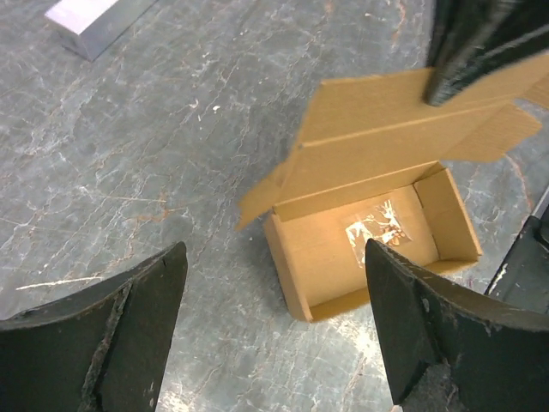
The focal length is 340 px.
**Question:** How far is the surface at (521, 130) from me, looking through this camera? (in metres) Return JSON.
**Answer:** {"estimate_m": 0.271}

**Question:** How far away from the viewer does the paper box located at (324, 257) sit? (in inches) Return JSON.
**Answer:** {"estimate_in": 12.9}

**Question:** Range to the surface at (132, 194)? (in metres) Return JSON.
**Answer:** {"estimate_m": 0.330}

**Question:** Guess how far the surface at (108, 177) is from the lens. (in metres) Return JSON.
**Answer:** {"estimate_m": 0.332}

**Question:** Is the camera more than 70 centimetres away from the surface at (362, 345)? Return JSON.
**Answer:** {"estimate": false}

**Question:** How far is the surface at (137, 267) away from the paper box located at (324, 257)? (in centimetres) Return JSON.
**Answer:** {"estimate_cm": 23.4}

